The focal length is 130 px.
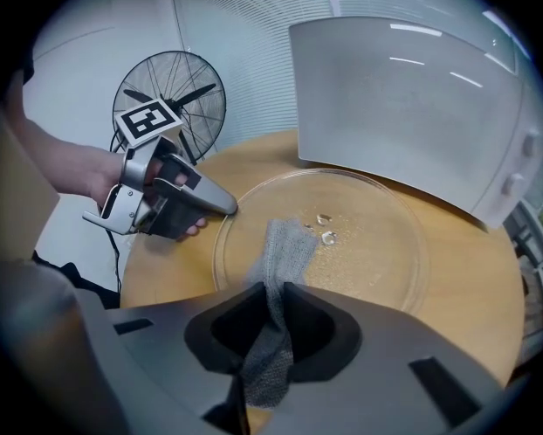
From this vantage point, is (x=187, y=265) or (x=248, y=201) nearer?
(x=187, y=265)

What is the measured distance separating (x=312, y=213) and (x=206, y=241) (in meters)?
0.150

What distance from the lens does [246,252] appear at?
149mm

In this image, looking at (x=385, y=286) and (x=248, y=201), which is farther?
(x=248, y=201)

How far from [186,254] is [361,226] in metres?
0.233

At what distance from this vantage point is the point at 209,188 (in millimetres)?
152

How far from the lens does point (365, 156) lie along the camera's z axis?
175mm

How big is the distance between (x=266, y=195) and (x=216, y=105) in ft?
2.830

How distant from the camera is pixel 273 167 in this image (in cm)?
29.3

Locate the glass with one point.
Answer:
[378,249]

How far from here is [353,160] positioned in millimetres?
191

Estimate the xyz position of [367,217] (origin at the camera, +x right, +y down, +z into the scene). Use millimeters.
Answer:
(124, 0, 149)

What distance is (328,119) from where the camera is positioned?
17.1 cm

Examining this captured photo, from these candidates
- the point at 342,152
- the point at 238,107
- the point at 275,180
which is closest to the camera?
the point at 342,152

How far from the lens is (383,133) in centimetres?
13.5

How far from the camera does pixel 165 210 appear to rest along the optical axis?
0.482 ft

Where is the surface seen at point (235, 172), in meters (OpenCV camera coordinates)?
(-0.091, -0.112, 0.315)

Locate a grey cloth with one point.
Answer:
[281,253]

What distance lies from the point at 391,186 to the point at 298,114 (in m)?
0.207
